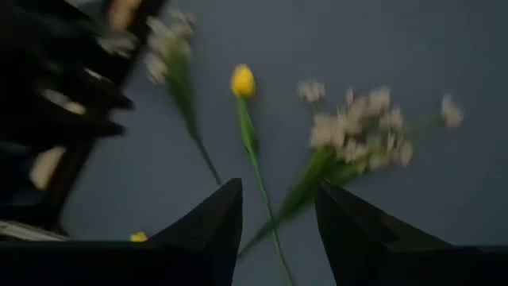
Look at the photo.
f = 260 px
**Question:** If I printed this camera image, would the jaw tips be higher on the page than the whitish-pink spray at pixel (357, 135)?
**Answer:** No.

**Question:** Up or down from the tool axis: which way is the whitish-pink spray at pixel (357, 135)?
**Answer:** Move down.

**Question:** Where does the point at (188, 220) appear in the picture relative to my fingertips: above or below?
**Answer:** In the picture, the point at (188, 220) is below the fingertips.

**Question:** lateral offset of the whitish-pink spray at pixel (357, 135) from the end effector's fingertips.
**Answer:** Approximately 10.8cm right.

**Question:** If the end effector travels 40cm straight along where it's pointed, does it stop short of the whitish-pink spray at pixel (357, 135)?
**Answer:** no

